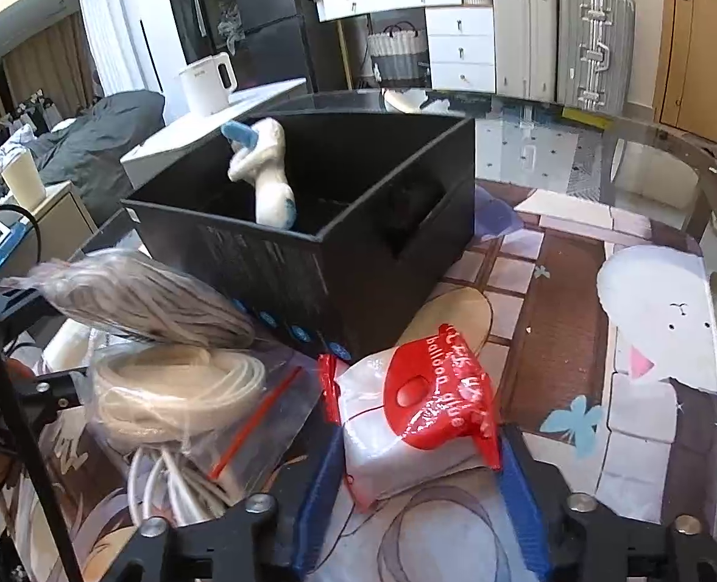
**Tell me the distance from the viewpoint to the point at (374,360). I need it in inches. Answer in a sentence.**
Measured from the camera, the point at (374,360) is 5.3 in away.

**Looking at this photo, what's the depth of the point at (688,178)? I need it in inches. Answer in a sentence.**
The camera is separated from the point at (688,178) by 10.1 in.

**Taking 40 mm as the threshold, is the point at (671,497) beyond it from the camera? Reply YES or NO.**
YES

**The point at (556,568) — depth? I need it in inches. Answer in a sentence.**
Relative to the camera, the point at (556,568) sits at a depth of 1.9 in.

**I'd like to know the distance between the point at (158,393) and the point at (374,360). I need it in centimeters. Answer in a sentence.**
Taking depth into account, the point at (158,393) and the point at (374,360) are 7.9 cm apart.

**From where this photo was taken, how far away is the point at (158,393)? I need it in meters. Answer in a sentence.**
Seen from the camera, the point at (158,393) lies at a depth of 0.111 m.

